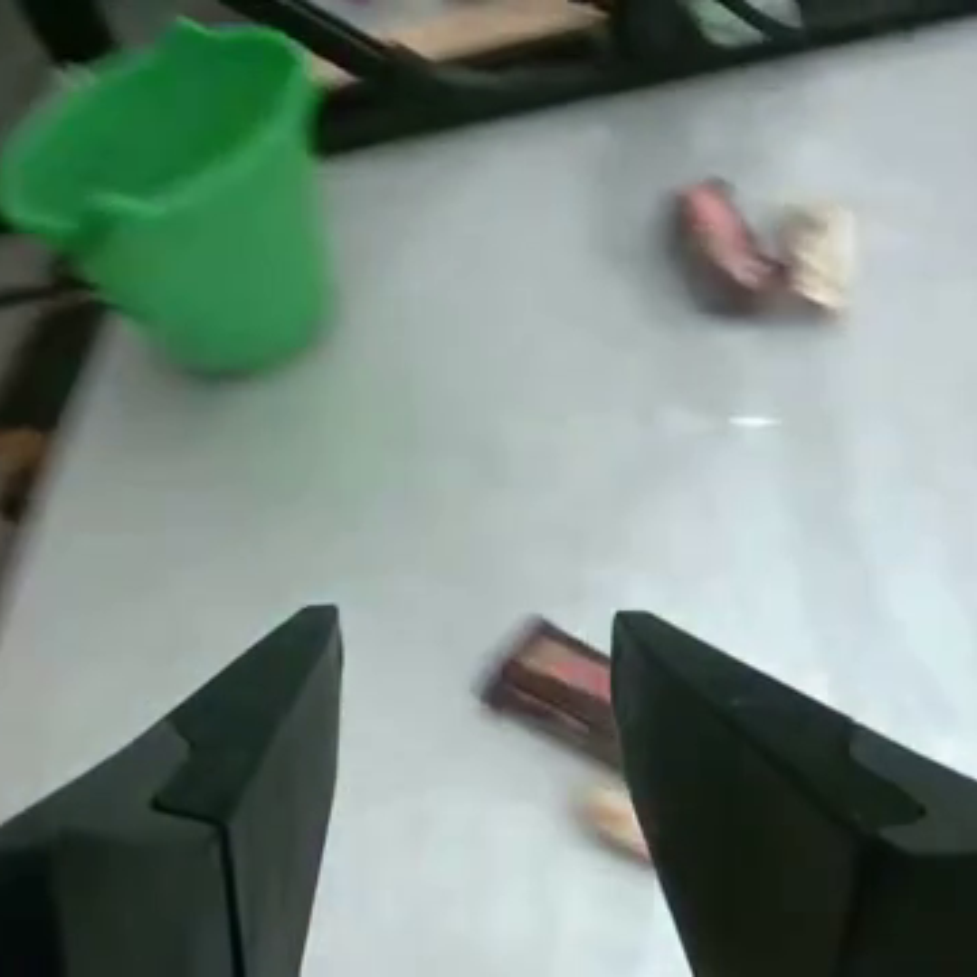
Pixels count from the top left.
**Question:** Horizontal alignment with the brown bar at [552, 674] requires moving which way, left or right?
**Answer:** Easy: right.

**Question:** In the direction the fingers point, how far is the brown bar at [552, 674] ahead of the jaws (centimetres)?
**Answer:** 18.8 centimetres along the approach axis.

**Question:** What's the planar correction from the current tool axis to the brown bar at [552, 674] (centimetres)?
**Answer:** The gripper should go 4.8 centimetres to the right and 12.3 centimetres down.

